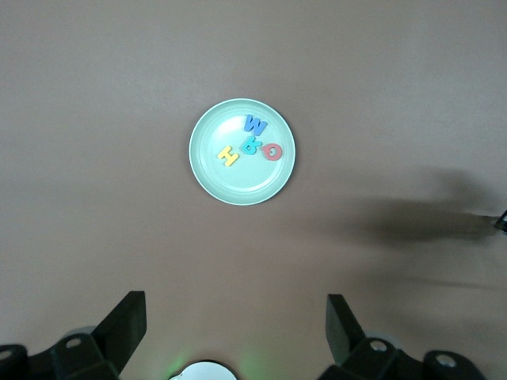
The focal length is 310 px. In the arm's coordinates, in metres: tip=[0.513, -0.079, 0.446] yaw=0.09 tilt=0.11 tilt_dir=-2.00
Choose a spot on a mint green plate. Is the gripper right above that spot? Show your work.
Mint green plate: at (257, 172)
Where the gripper would land: (263, 183)
Error right in the picture: about -0.010 m
Error up in the picture: about 0.022 m
Picture right, in the arm's axes = (cos(yaw), sin(yaw)) = (cos(0.09), sin(0.09)) = (0.996, 0.090)
Picture up, in the arm's axes = (-sin(yaw), cos(yaw)) = (-0.090, 0.996)
Move = error right * picture right + error up * picture up = -0.010 * (0.996, 0.090) + 0.022 * (-0.090, 0.996) = (-0.012, 0.021) m
New position = tip + move = (0.513, -0.079) + (-0.012, 0.021) = (0.501, -0.058) m
Length of the move = sqrt((-0.012)^2 + 0.021^2) = 0.024 m
Lined up (within 0.02 m)? 0.024 >= 0.02, so no
